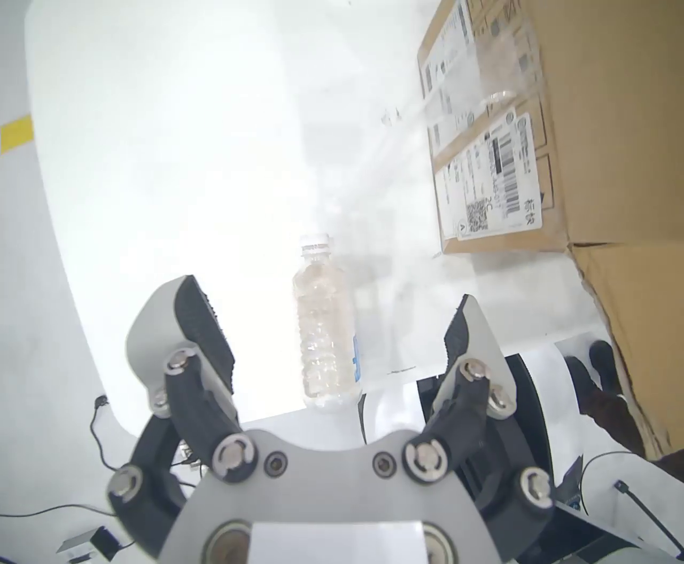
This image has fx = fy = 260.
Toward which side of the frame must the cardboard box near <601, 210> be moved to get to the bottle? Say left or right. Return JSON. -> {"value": "left"}
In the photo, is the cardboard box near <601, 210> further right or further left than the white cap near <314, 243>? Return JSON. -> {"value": "right"}
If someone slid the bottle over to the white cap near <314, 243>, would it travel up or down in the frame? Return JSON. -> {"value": "up"}
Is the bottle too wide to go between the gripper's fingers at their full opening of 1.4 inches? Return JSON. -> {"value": true}
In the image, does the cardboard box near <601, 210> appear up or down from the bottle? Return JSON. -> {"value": "up"}
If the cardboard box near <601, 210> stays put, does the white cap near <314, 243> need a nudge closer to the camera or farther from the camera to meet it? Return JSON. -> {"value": "closer"}
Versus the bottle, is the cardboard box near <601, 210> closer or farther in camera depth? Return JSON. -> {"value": "closer"}
